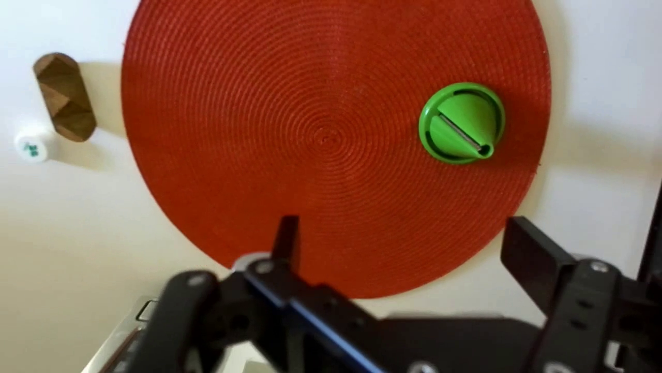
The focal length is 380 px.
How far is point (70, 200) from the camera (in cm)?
38.7
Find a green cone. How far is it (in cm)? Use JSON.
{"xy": [461, 123], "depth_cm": 28.7}
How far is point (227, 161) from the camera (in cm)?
36.0
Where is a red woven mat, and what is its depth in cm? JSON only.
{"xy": [310, 192], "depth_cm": 37.0}
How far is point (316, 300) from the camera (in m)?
0.093
